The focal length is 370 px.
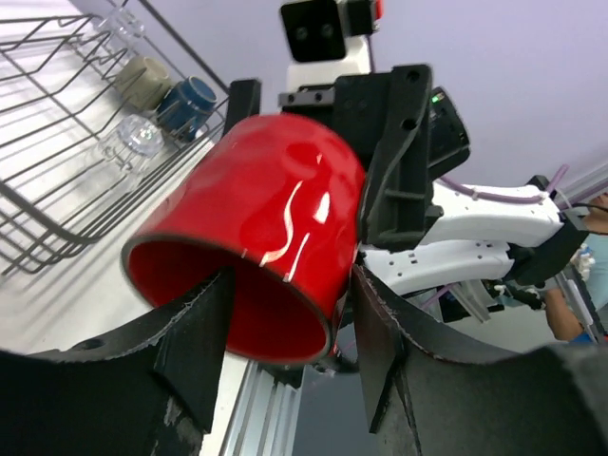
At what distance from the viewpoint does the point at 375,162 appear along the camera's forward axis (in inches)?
7.18

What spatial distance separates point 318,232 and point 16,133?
1.367ft

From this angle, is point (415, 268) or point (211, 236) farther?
point (415, 268)

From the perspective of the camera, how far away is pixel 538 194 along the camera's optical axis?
1.461 feet

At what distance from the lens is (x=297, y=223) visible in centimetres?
13.5

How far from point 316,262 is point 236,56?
0.621m

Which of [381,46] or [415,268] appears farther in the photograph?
[381,46]

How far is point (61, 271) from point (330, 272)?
32.7cm

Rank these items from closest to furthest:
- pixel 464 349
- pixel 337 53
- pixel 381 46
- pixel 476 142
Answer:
pixel 464 349, pixel 337 53, pixel 381 46, pixel 476 142

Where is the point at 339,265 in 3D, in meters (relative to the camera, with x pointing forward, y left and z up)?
(0.146, -0.012, -0.014)

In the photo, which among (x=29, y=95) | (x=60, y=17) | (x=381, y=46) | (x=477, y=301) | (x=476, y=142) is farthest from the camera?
(x=477, y=301)

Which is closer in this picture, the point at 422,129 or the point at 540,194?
the point at 422,129

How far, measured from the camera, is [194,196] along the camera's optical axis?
139 millimetres

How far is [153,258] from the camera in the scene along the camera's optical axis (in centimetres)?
16.1

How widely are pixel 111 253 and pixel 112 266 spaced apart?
0.055ft

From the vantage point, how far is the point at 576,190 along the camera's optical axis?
0.701 meters

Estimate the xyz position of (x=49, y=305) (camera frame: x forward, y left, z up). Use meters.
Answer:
(0.329, 0.234, -0.067)

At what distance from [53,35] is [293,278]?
1.961 feet

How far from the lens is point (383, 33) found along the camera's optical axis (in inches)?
23.83

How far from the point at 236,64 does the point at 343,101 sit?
0.495 meters

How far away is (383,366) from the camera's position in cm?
9.1

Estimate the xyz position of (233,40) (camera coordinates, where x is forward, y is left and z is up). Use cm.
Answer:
(63.6, 13.3, 32.9)

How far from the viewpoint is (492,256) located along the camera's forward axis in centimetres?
47.0
